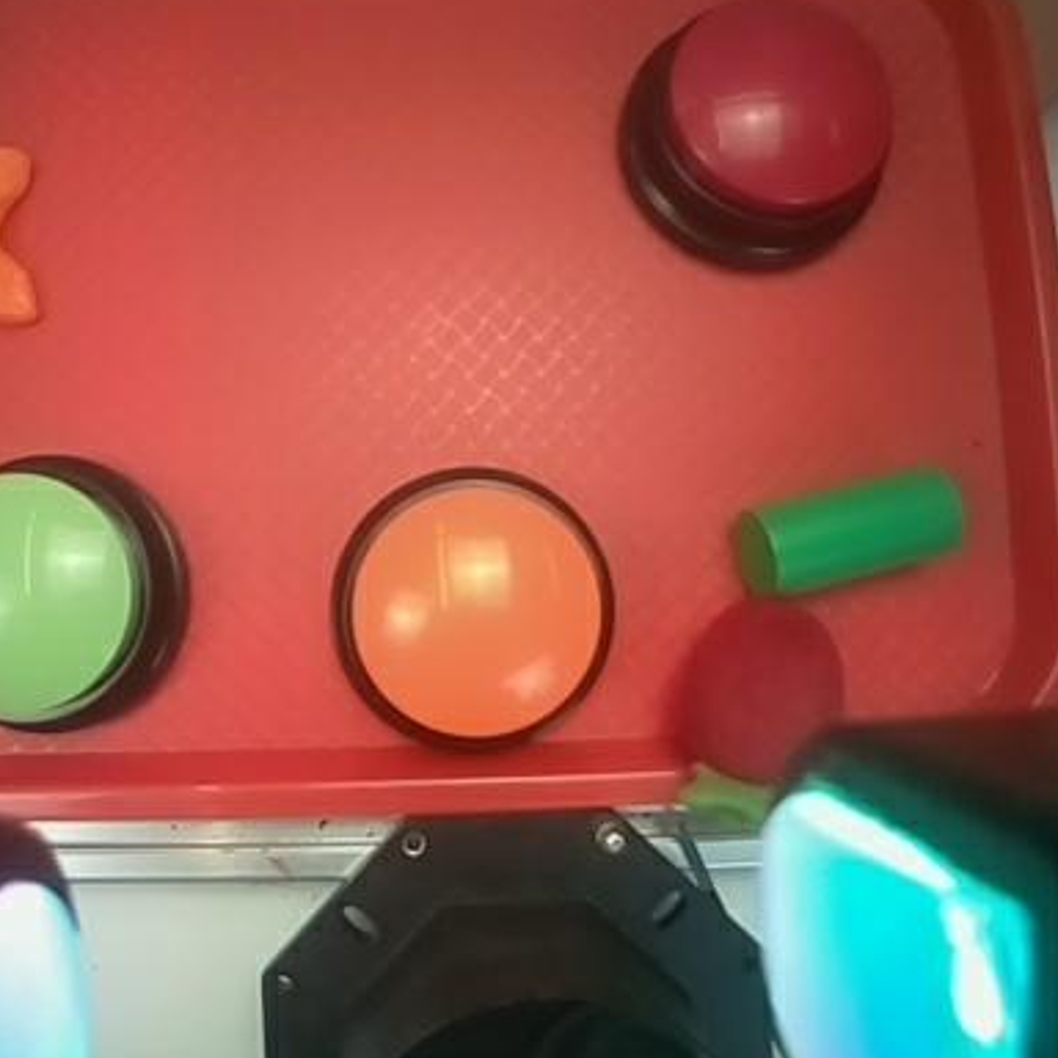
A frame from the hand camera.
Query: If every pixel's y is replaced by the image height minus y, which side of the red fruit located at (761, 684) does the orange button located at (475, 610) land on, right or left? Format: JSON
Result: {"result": "left"}
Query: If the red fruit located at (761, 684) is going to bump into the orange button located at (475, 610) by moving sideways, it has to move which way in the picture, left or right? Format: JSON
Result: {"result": "left"}
